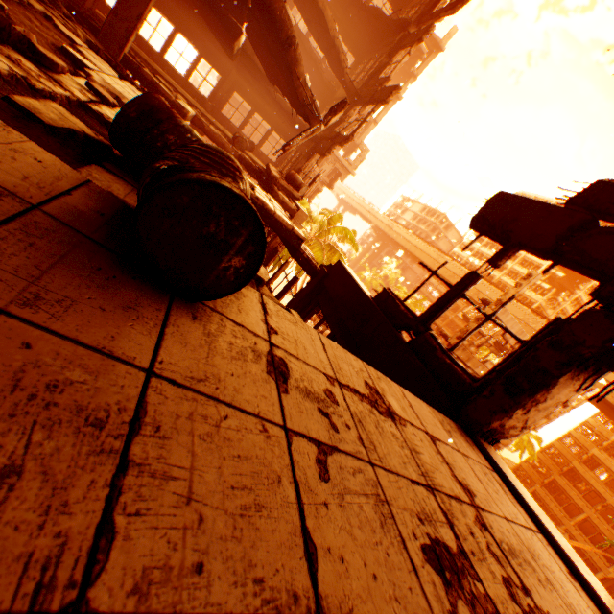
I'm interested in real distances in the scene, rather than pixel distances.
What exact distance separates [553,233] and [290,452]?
4.77 m

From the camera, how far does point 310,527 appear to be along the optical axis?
0.94 meters

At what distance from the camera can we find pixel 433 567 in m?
1.23

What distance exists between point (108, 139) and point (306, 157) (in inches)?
557

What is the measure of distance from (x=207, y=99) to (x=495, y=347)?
113ft

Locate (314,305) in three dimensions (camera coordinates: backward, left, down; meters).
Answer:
(-7.83, -0.18, -0.04)

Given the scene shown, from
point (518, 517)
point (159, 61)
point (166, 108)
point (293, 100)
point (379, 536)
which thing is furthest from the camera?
point (159, 61)

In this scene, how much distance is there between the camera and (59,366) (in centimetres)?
75

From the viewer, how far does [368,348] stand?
17.6 ft

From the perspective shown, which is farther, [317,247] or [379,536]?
[317,247]

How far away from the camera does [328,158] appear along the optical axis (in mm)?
32938

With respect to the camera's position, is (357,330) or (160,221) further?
(357,330)

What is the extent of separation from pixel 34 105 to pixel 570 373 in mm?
5037

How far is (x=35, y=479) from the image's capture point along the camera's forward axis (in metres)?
0.57

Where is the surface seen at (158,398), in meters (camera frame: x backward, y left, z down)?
(-0.89, 0.43, 0.27)

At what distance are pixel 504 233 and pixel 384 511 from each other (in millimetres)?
4783

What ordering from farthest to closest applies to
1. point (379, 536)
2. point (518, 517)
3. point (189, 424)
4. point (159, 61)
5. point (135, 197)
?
point (159, 61) > point (518, 517) > point (135, 197) > point (379, 536) > point (189, 424)

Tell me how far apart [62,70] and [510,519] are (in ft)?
17.6

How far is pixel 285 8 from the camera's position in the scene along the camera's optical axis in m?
5.74

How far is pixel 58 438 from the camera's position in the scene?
64cm

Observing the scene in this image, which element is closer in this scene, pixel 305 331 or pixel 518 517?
pixel 305 331

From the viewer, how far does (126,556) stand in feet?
1.90

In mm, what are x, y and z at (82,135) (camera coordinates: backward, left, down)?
(-2230, 1628, -1244)
